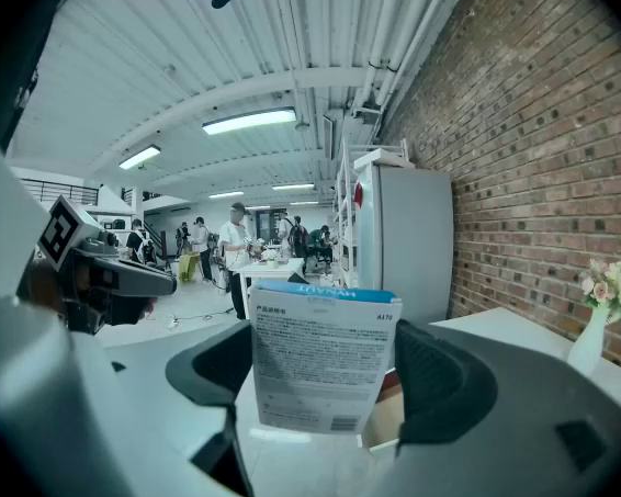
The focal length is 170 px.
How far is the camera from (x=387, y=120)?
1.638m

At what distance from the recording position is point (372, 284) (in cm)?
89.0

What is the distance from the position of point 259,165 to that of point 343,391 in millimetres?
3853

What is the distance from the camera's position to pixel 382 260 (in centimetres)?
85.9

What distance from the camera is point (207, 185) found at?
170.65 inches

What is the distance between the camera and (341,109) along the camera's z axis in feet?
5.726

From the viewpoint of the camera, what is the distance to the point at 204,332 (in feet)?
0.216

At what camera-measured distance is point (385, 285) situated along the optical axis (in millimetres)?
868

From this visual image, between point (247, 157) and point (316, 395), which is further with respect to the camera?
point (247, 157)

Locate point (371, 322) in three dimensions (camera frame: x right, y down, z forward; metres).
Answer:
(0.029, 0.036, 0.074)

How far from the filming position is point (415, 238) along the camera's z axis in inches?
32.65

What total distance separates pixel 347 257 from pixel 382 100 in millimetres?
1784

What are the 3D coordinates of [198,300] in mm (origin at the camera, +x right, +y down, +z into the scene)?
(-2044, 937, 2670)

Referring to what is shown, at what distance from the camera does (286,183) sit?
14.277 feet

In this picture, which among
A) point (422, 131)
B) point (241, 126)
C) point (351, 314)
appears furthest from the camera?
point (241, 126)

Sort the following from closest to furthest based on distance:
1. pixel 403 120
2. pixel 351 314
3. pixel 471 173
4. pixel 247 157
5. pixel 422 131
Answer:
pixel 351 314 → pixel 471 173 → pixel 422 131 → pixel 403 120 → pixel 247 157

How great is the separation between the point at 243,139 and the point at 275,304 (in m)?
3.290

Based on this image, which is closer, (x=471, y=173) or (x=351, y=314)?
(x=351, y=314)

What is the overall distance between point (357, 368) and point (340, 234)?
2276 millimetres

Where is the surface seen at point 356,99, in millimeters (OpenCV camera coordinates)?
(482, -1672, 1423)

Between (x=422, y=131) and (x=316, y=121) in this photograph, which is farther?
(x=316, y=121)

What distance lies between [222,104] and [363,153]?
1.904m

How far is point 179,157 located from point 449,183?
424.8 cm
